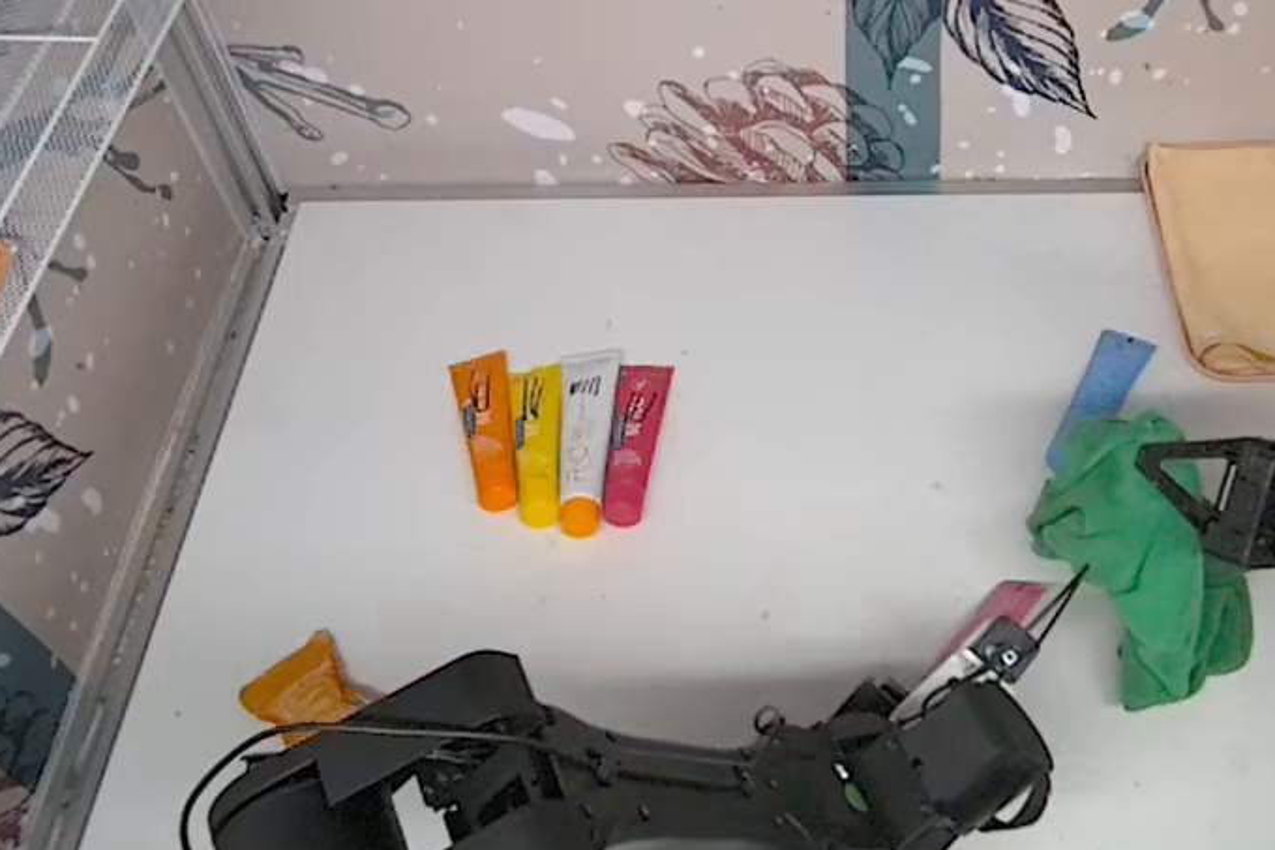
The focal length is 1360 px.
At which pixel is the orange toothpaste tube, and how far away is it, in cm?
(484, 387), 108.7 cm
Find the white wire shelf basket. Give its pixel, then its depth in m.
(55, 21), 0.912 m
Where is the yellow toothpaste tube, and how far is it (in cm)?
(537, 394), 108.2 cm
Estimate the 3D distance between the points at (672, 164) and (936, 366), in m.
0.338
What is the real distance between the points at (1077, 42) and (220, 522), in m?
0.800
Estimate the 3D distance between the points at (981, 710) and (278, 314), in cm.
75.0
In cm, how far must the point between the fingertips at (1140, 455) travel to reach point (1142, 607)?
9.1
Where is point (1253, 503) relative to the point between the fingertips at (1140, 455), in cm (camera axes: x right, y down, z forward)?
3.7, 1.5, -10.1
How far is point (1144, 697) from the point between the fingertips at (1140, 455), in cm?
18.1
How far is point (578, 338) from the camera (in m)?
1.127
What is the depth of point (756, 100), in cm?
122.2
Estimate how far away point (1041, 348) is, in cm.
111.8
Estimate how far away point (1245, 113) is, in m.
1.243
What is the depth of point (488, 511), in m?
1.016
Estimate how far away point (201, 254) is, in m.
1.219
